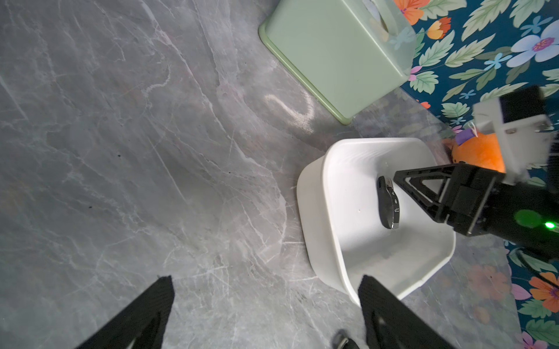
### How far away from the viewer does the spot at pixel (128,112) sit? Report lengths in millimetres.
178 millimetres.

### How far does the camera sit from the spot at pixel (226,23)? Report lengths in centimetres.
25.0 centimetres.

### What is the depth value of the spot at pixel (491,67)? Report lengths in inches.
15.8 inches.

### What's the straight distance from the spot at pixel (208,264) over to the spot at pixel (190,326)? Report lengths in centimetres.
4.7 centimetres.

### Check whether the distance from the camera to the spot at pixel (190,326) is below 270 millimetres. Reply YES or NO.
YES.

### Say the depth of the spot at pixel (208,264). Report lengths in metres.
0.183 metres.

